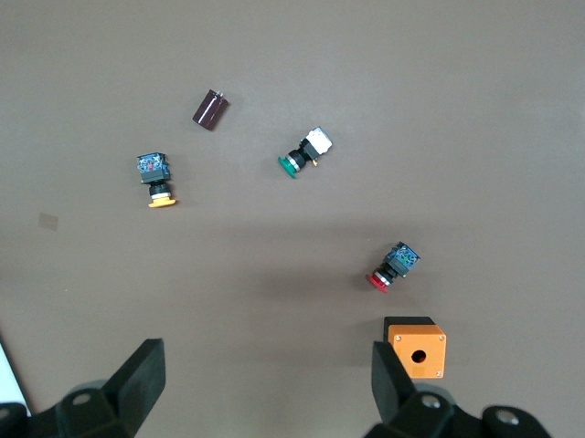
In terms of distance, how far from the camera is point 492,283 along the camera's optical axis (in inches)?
22.30

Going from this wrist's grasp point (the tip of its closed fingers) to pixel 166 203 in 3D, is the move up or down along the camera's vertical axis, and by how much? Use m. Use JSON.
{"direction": "up", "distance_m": 0.086}

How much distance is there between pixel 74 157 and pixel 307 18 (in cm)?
41.1

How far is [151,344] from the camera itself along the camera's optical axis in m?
0.14

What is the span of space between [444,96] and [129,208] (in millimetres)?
513

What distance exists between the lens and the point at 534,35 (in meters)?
0.51

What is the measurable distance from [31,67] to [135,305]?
0.40m

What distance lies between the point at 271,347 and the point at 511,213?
44.0 cm

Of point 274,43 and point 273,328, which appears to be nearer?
point 274,43

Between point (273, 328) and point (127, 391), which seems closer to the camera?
point (127, 391)

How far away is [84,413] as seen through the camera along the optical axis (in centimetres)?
10.0

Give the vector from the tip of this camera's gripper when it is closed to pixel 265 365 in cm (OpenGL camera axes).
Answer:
(-3.9, -18.6, -43.2)

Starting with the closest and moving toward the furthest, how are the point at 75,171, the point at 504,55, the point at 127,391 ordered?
1. the point at 127,391
2. the point at 504,55
3. the point at 75,171

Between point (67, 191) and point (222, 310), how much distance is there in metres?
0.31

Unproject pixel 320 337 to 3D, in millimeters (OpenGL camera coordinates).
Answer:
(42, -194, -586)

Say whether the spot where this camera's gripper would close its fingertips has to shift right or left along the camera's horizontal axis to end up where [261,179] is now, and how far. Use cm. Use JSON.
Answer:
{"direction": "left", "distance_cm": 4.0}

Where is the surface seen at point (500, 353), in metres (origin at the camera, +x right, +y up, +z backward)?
(0.343, -0.223, -0.585)

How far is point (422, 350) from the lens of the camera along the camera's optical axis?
1.702 feet

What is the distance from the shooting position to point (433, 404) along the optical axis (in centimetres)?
10.2

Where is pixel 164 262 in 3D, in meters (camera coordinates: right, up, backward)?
(-0.211, -0.068, -0.570)

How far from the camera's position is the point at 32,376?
60.5 cm

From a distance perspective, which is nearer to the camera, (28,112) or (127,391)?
(127,391)

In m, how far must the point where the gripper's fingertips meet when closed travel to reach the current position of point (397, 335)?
0.40

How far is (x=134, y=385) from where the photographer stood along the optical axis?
12.1cm

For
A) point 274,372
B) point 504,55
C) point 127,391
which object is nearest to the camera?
point 127,391

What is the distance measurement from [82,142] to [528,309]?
2.489ft

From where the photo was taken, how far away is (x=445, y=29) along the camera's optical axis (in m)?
0.51
